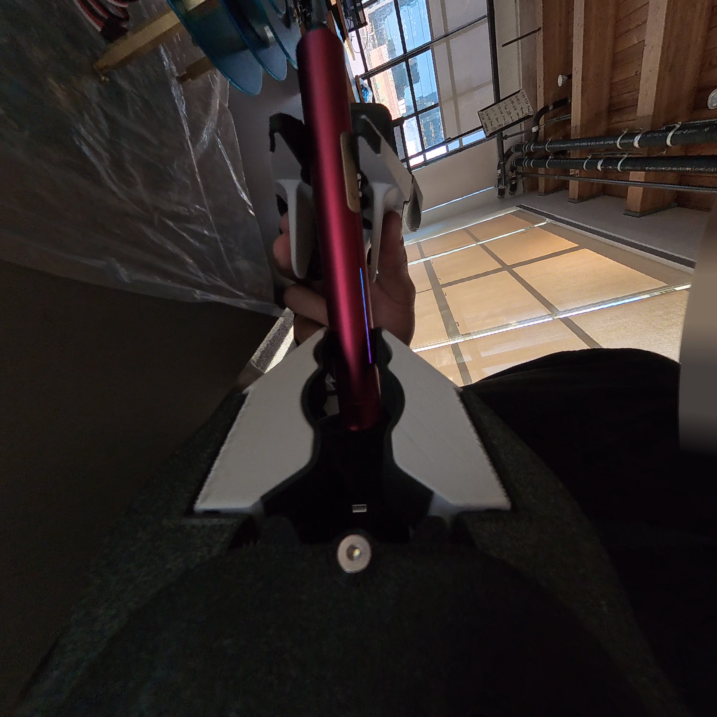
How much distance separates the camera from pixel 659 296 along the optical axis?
6.798ft

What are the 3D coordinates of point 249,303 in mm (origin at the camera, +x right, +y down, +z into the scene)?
(-71, -36, 197)

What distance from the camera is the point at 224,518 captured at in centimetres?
6.1

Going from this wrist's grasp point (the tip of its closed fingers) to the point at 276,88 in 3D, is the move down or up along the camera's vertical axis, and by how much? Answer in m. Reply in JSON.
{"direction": "up", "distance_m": 0.301}

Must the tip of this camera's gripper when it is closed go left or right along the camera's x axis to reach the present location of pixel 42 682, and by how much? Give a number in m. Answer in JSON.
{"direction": "left", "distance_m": 0.044}

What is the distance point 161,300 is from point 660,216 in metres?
4.300

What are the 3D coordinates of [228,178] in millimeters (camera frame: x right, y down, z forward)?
(-86, -119, 199)

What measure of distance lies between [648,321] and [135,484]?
2663 mm

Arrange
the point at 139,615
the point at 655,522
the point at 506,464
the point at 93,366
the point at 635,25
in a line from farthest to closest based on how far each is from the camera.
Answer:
the point at 635,25, the point at 655,522, the point at 93,366, the point at 506,464, the point at 139,615

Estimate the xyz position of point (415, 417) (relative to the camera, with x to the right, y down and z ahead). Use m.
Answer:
(0.016, 0.017, 0.084)

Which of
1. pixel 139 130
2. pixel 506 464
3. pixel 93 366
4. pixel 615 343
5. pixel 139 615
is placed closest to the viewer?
pixel 139 615

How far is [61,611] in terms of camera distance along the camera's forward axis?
0.079 metres

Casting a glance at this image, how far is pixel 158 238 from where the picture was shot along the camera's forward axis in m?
0.136

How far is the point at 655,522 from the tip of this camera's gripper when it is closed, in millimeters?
191

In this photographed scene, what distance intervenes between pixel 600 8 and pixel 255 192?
521.9 centimetres

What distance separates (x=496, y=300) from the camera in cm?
279.0

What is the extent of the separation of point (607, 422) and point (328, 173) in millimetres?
241

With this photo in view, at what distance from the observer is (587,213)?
366.4cm

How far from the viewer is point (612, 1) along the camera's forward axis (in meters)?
3.087

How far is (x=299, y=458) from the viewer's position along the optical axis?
0.072 m

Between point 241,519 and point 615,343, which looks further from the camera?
point 615,343

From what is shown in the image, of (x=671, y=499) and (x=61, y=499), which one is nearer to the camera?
(x=61, y=499)

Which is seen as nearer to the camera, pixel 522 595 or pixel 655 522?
pixel 522 595

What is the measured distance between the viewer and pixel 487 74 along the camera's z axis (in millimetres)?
4827

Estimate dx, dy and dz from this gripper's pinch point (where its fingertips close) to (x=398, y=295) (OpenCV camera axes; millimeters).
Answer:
(29, -32, 67)

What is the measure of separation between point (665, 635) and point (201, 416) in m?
0.228

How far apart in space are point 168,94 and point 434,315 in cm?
291.5
